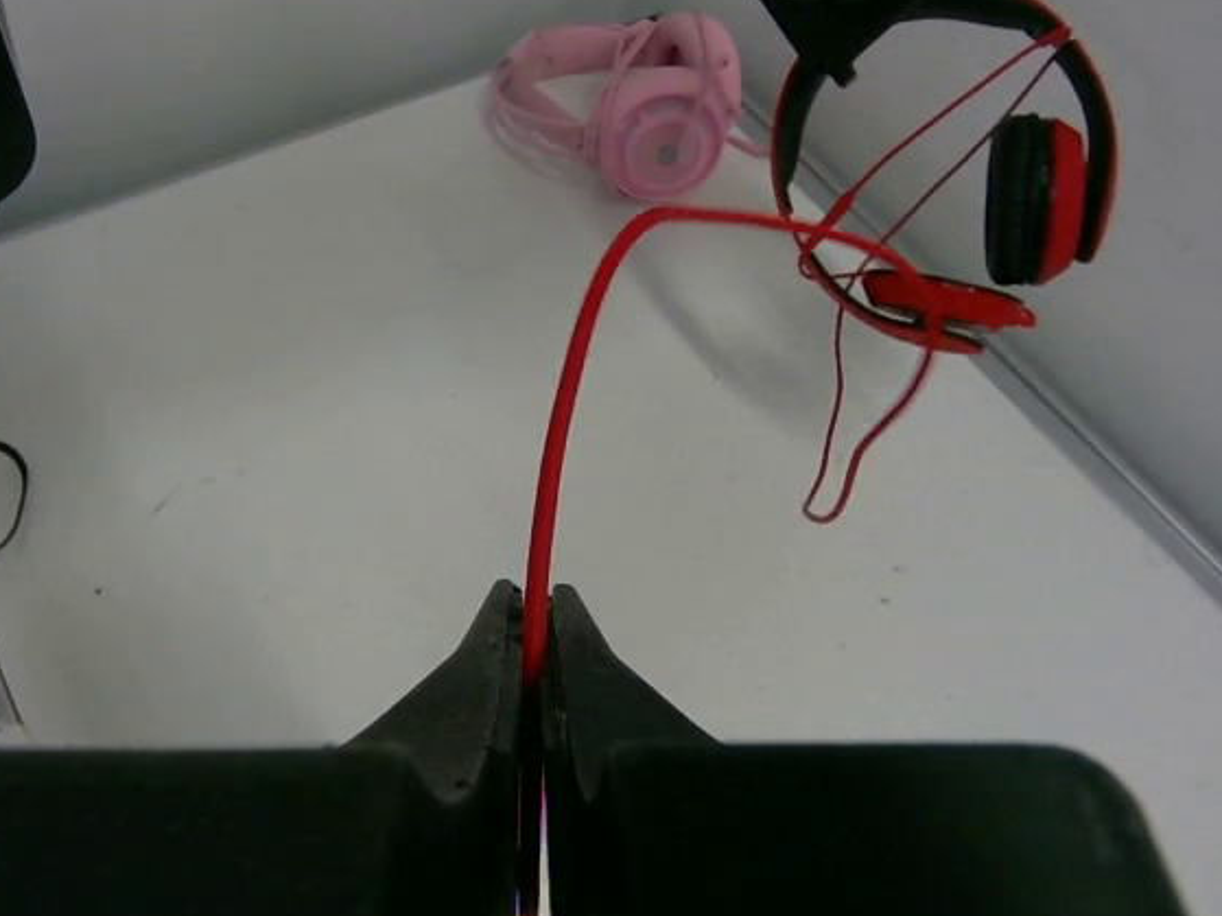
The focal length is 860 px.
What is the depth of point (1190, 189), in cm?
56.1
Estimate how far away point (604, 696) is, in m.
0.091
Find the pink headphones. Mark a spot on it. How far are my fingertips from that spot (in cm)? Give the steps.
Where the fingertips would meet: pixel (520, 604), depth ≈ 14.9 cm
Pink headphones: pixel (654, 136), depth ≈ 65.0 cm
Forward = object depth - fingertip depth = 65.0 - 14.9 = 50.1 cm
Right of the fingertips ≈ 9.6 cm
Down from the fingertips ≈ -27.9 cm
Distance = √(forward² + right² + down²) = √(50.1² + 9.6² + (-27.9)²) = 58.1 cm
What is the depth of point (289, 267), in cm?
65.1
